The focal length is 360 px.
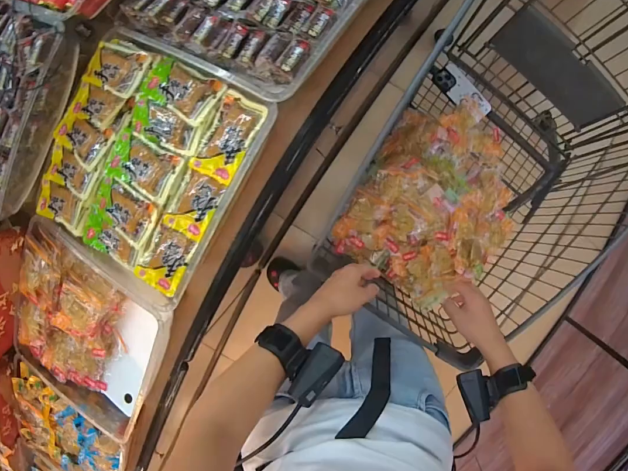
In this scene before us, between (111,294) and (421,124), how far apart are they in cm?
66.9

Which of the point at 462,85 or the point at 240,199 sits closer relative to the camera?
the point at 240,199

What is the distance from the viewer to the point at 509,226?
75.9 cm

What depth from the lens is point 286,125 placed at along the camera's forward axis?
521 mm

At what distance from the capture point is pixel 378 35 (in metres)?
0.485

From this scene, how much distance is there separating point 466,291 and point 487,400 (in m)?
0.161

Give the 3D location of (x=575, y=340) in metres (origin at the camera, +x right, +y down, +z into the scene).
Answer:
(0.948, 0.362, 1.013)

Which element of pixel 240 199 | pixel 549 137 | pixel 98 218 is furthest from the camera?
pixel 549 137

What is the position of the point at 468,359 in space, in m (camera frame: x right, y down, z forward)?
(0.273, 0.218, 0.571)

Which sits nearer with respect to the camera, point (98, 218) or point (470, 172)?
point (98, 218)

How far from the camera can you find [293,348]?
37.8 cm

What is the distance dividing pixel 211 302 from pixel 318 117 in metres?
0.343

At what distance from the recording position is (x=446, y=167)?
0.738m

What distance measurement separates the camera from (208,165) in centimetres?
41.8

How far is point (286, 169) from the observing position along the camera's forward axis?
53.3 cm

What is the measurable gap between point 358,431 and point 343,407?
0.129 feet

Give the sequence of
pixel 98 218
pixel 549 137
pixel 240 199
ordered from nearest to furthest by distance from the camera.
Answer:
pixel 98 218 → pixel 240 199 → pixel 549 137

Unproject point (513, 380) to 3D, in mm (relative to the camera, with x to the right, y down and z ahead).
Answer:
(241, 173, 363)

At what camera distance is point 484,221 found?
728 mm

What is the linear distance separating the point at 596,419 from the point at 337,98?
1132 mm

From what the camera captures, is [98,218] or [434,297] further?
[434,297]

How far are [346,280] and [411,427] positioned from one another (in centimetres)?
20.1

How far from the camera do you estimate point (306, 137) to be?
53.4 cm
